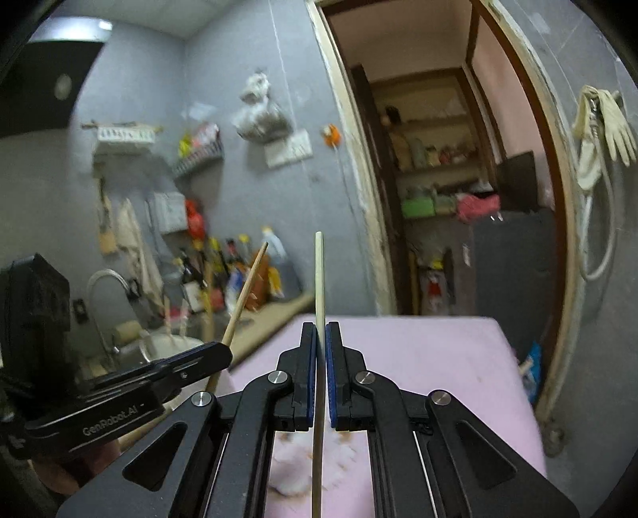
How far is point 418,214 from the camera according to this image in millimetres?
1683

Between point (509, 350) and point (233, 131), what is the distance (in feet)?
3.590

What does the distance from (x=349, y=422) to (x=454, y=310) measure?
5.503 ft

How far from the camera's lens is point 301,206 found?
799mm

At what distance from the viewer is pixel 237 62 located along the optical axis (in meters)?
0.752

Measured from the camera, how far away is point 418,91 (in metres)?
1.557

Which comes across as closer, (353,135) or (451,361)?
(451,361)

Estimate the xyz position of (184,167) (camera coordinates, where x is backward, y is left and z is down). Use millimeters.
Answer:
(-851, 546, -407)

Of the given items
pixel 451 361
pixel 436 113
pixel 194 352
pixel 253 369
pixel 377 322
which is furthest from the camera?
pixel 436 113

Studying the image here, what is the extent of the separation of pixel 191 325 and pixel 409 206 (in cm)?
160.1

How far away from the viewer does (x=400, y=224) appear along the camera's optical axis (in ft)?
5.078

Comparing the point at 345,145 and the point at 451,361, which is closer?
the point at 451,361

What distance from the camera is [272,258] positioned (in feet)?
2.585

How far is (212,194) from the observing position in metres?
0.960

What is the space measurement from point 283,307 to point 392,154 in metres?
1.607

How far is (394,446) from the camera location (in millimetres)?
46

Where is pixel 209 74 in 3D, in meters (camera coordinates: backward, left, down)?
(-0.828, 0.519, -0.926)
